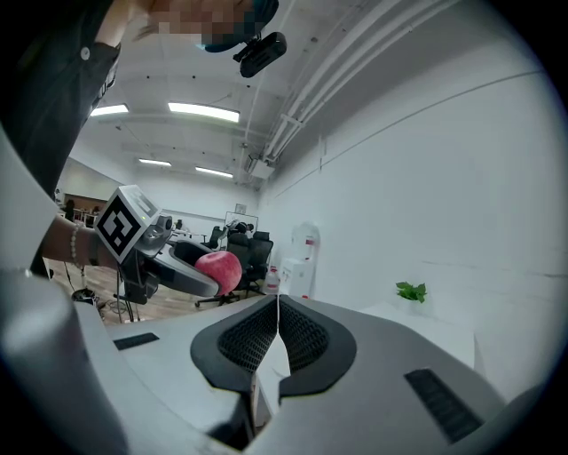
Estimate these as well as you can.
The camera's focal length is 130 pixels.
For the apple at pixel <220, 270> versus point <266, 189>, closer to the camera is the apple at pixel <220, 270>.
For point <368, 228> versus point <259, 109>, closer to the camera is point <368, 228>.
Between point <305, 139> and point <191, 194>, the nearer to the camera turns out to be point <305, 139>.
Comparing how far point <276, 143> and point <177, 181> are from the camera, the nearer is point <276, 143>.
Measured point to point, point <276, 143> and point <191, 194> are 3.54 m apart.
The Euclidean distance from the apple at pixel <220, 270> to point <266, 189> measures 4.17 m.
